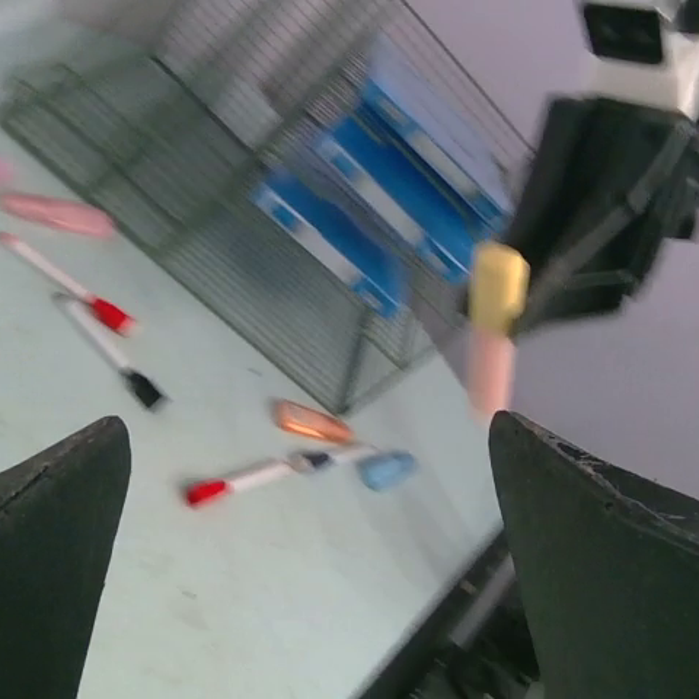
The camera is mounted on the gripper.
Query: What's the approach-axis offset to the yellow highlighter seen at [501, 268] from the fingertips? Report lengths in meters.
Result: 0.128 m from the fingertips.
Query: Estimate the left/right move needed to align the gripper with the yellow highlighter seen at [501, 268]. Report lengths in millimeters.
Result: Roughly 88 mm right.
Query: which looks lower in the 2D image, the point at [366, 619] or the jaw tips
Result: In the 2D image, the point at [366, 619] appears lower than the jaw tips.
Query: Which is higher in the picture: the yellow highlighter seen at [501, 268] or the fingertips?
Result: In the picture, the yellow highlighter seen at [501, 268] appears higher than the fingertips.
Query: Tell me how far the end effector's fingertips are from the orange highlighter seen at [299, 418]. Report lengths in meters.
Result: 0.392 m, roughly.
